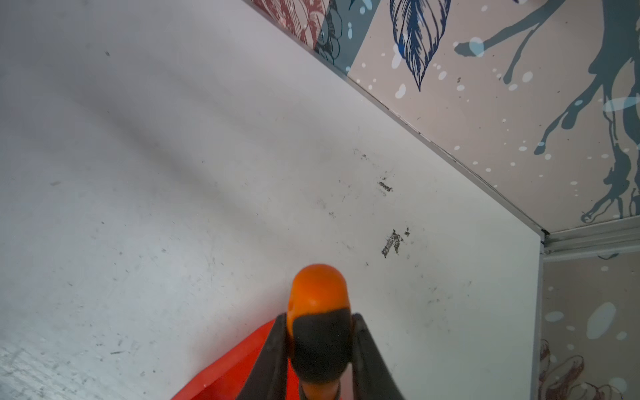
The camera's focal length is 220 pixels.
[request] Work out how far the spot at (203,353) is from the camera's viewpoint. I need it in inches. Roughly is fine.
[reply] 9 inches
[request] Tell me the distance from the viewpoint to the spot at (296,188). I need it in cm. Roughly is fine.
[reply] 34 centimeters
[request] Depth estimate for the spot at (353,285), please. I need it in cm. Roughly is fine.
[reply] 31 centimeters
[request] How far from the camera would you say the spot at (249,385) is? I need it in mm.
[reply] 58 millimeters
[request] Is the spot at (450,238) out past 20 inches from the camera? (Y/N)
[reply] N
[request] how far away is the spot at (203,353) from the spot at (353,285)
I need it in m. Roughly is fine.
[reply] 0.19 meters
